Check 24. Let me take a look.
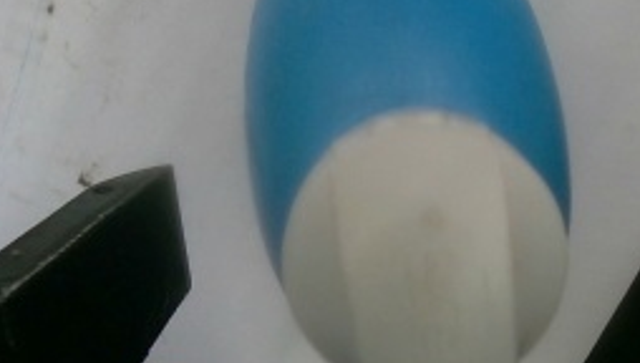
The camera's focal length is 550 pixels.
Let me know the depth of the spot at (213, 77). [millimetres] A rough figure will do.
That's 247mm.

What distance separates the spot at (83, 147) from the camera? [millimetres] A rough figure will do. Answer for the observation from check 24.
Around 262mm.

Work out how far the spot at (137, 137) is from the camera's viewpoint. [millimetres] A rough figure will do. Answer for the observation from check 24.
It's about 258mm away.

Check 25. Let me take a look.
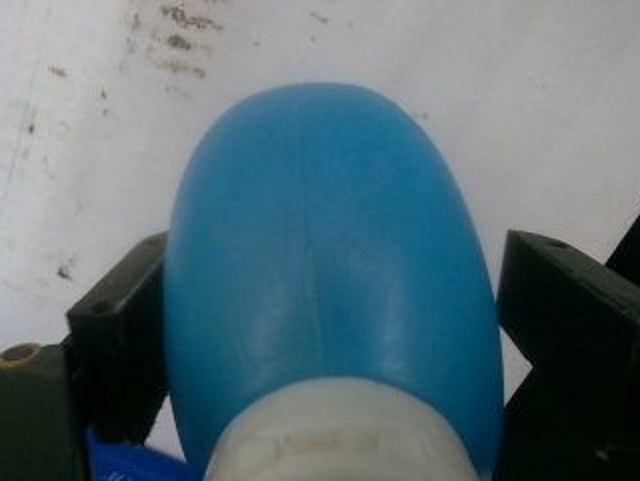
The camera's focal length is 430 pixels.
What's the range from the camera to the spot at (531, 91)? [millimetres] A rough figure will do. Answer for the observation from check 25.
I'd say 205mm.

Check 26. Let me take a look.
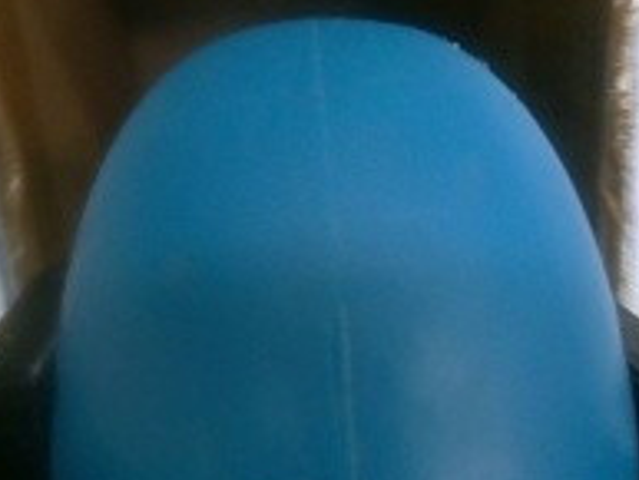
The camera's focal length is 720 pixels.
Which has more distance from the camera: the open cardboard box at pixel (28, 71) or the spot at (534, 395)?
The open cardboard box at pixel (28, 71) is more distant.

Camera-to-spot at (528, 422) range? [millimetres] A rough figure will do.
Roughly 67mm.

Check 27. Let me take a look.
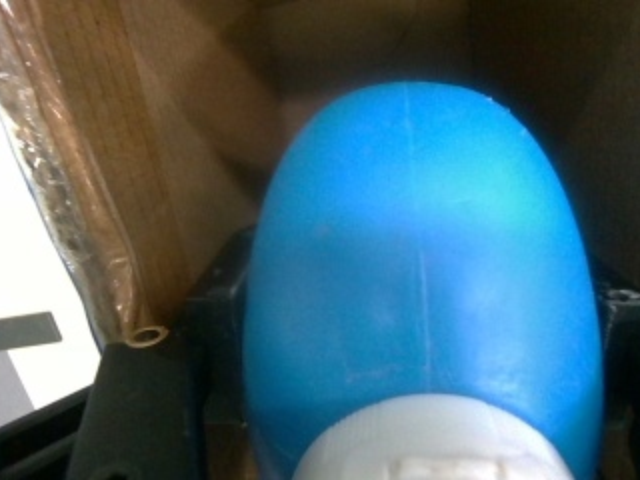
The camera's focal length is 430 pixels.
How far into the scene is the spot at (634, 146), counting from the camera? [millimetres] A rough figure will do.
Somewhere near 84mm.

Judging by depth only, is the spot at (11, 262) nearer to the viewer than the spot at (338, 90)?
nope

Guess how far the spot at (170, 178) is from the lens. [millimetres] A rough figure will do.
Approximately 86mm.

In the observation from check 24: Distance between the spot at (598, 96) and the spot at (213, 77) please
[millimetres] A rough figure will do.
Roughly 172mm.

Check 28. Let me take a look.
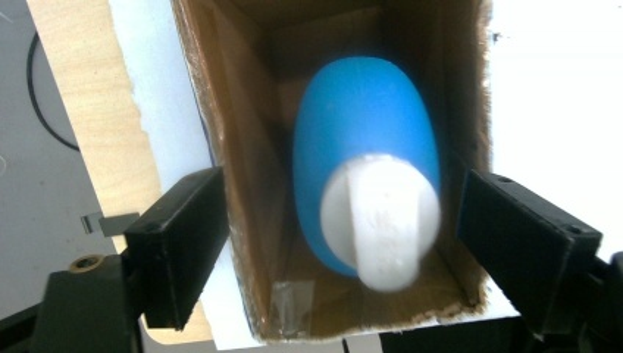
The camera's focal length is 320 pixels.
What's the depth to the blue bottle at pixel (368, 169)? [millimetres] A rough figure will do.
Around 82mm.

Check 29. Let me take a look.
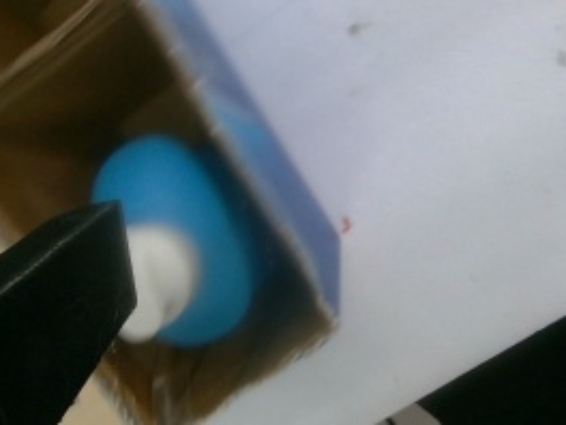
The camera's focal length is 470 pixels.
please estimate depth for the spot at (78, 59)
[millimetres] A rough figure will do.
It's about 200mm away.

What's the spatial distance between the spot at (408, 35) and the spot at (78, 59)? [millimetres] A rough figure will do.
Straight line: 211mm.

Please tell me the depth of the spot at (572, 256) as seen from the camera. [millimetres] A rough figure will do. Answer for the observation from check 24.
Looks like 248mm.

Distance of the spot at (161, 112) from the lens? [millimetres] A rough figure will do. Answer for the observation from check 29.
The spot at (161, 112) sits about 335mm away.

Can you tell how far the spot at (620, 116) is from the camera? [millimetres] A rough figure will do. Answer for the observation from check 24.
Close to 230mm.

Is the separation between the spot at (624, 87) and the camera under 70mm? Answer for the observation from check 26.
nope

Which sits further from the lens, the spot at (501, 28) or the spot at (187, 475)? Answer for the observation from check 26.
The spot at (501, 28) is the more distant one.

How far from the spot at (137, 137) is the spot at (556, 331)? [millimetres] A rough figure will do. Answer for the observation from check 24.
Roughly 219mm in a straight line.

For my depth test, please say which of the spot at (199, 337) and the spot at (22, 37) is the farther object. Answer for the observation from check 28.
The more distant is the spot at (22, 37).

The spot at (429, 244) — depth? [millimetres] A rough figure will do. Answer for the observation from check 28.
The spot at (429, 244) sits about 87mm away.

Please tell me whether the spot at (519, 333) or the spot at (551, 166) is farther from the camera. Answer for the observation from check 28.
The more distant is the spot at (519, 333).

